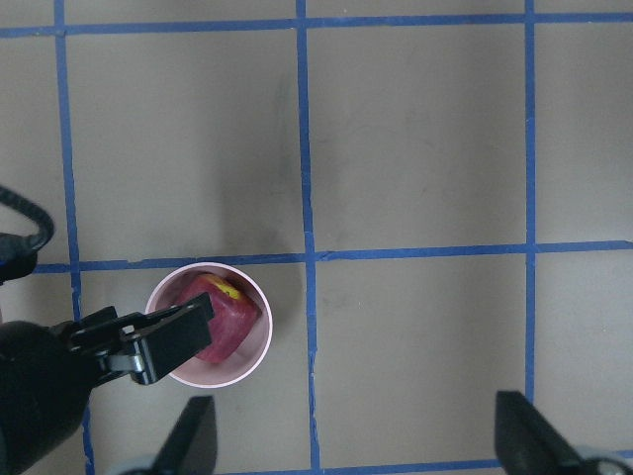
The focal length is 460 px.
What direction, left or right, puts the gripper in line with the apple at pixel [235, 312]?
Left
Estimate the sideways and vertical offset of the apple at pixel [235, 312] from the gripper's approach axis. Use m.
Left 0.093 metres and down 0.041 metres
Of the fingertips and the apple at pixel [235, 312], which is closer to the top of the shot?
The apple at pixel [235, 312]
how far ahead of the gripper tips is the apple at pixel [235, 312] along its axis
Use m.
0.276 metres
